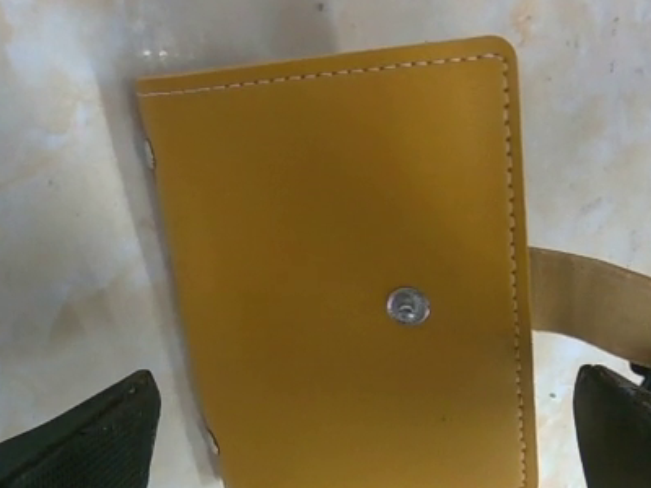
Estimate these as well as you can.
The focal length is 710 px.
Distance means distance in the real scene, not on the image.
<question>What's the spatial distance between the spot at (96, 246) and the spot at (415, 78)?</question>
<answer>7.8cm</answer>
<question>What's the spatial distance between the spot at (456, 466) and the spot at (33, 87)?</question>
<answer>12.1cm</answer>
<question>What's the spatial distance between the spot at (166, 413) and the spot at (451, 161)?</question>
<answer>9.3cm</answer>
